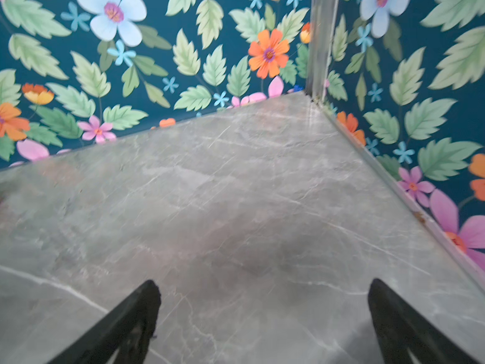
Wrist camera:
If the arm jogs its gripper a bit to the right in the camera image, does that move it away from or toward the blue flower at <79, 18>? Format: JSON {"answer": "away from"}
To get the blue bloom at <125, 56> more centred, should the arm rotate the camera a bit right? Format: JSON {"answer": "no"}
